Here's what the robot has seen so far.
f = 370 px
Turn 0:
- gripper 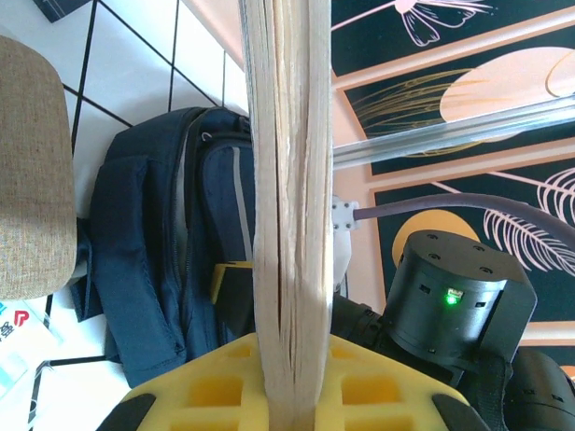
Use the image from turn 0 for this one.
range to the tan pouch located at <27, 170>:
21.0 centimetres
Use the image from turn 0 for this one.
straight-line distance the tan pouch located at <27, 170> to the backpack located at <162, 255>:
9.5 centimetres
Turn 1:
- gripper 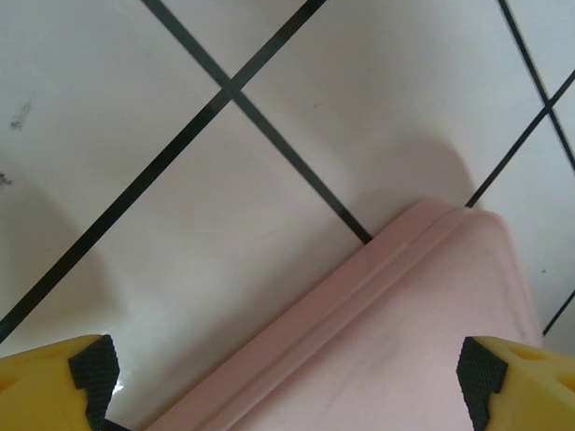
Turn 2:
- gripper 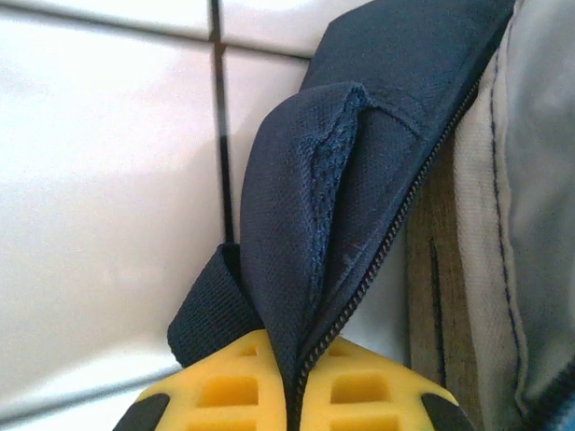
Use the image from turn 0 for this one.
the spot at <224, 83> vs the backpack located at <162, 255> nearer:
the backpack located at <162, 255>
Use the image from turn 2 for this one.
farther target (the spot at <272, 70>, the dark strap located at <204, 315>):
the spot at <272, 70>
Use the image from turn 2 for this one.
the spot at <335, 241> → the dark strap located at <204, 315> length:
4.1 centimetres
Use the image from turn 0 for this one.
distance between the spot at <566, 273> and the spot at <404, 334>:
66.3 centimetres
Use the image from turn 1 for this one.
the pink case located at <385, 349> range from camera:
10.9 centimetres
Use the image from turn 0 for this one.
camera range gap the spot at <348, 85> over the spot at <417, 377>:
61.0 centimetres
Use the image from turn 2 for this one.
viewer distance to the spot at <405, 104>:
9.0 centimetres
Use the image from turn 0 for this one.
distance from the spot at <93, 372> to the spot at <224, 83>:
38.8 centimetres
